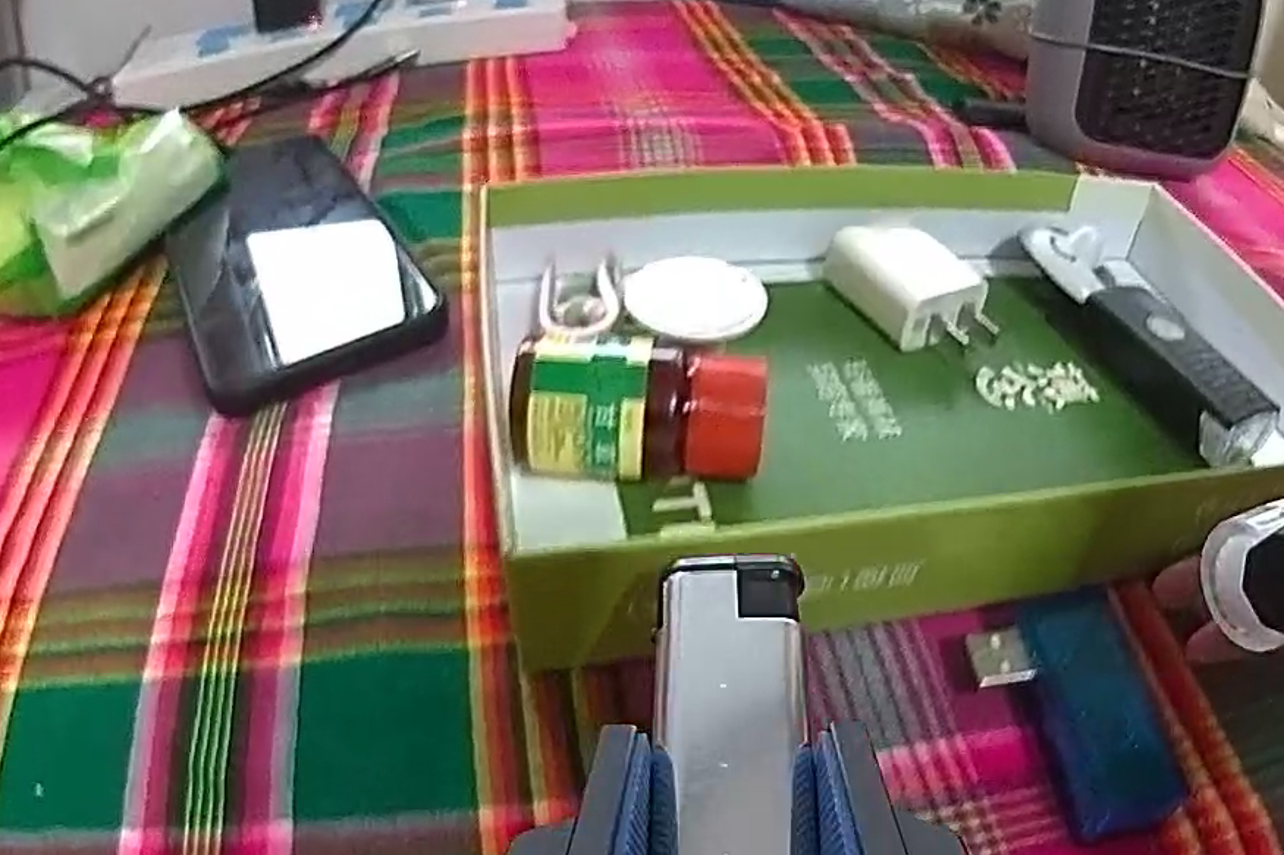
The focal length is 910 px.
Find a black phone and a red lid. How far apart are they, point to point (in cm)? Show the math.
Black phone: pixel (298, 285), depth ≈ 25.0 cm
Red lid: pixel (722, 384), depth ≈ 19.3 cm
Gap in the image plane ≈ 13.7 cm
Depth gap = 25.0 - 19.3 = 5.7 cm
Total distance = √(gap in the image plane² + depth gap²) = √(13.7² + 5.7²) = 14.8 cm
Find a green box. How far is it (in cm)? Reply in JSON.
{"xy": [1000, 503], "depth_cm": 16.9}
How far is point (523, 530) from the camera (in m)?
0.20
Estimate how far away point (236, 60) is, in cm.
37.4
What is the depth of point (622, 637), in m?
0.17
